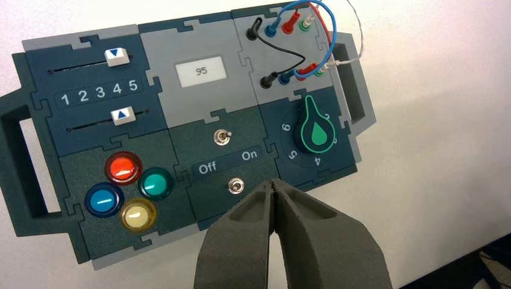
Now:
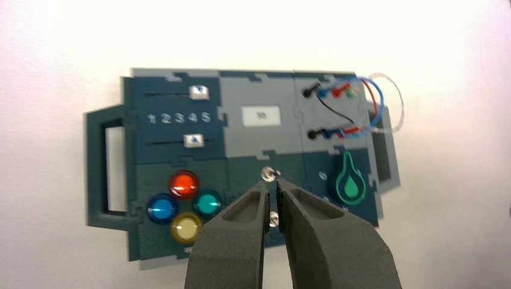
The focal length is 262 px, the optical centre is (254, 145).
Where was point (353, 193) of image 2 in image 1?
[322, 140]
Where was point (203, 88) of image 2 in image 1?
[119, 51]
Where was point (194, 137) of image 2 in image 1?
[120, 112]
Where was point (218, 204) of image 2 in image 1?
[169, 182]
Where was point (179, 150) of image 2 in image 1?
[109, 130]
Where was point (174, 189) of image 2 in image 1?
[113, 176]
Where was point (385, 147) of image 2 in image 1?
[354, 81]
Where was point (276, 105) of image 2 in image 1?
[216, 55]
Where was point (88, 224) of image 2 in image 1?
[18, 235]
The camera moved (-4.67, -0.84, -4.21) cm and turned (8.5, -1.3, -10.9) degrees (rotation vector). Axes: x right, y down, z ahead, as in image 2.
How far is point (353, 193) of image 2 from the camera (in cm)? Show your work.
In image 1: (322, 140)
Lens distortion: small
With the camera's turn undone = (322, 140) rotated by (-8.5, 1.3, 10.9) degrees = (325, 193)
Disparity in x = 325 - 353 = -28 px
Pixels from centre = 325 - 254 = 71 px
Depth = (focal length × move right - pixels from centre × move ahead) / disparity = (262 × (-4.67) - 71 × (-4.21)) / (-28) = (-1223.54 - (-298.91)) / (-28) = -924.63 / (-28) = 33.0 cm
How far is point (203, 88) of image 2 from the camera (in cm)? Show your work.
In image 1: (119, 51)
Lens distortion: small
With the camera's turn undone = (119, 51) rotated by (-8.5, 1.3, 10.9) degrees = (148, 72)
Disparity in x = 148 - 203 = -55 px
Pixels from centre = 148 - 254 = -106 px
Depth = (focal length × move right - pixels from centre × move ahead) / disparity = (262 × (-4.67) - (-106) × (-4.21)) / (-55) = (-1223.54 - 446.26) / (-55) = -1669.8 / (-55) = 30.4 cm
